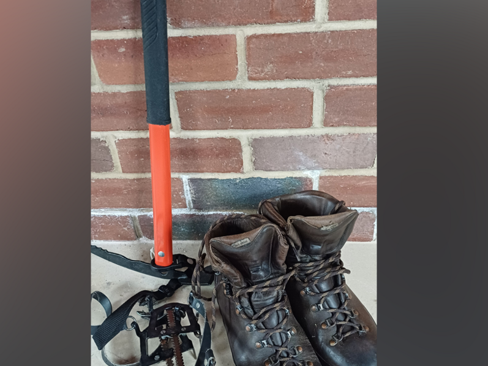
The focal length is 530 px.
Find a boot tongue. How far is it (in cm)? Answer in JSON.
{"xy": [256, 267], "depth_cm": 73.4}
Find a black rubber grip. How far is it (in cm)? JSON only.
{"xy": [154, 31], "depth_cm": 73.0}
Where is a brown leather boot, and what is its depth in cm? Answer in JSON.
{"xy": [326, 286], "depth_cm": 78.0}
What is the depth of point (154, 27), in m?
0.73
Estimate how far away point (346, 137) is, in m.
0.87
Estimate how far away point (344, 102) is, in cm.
83.9
